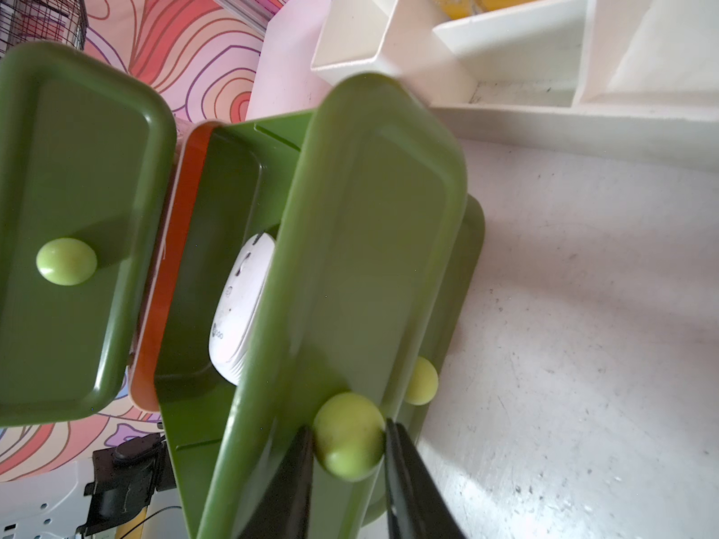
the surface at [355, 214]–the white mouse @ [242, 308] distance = 13.6 centimeters
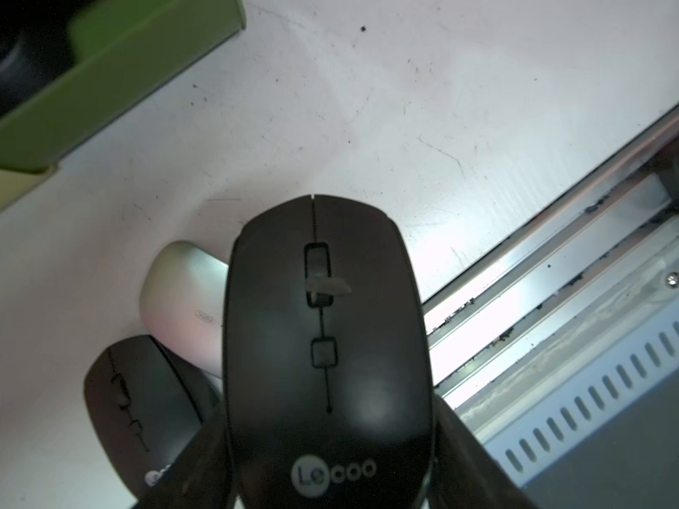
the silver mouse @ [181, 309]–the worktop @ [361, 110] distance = 14.5 centimeters
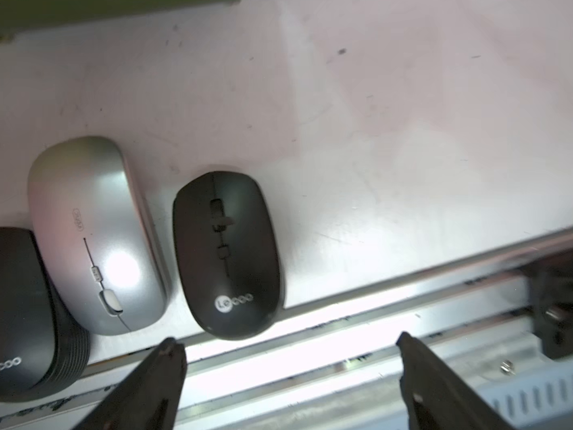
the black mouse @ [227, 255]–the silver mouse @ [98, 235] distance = 7.1 centimeters
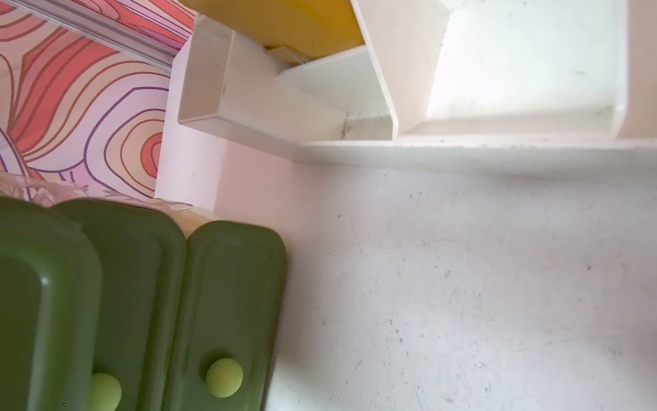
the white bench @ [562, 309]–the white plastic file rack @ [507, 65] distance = 8.9 centimeters
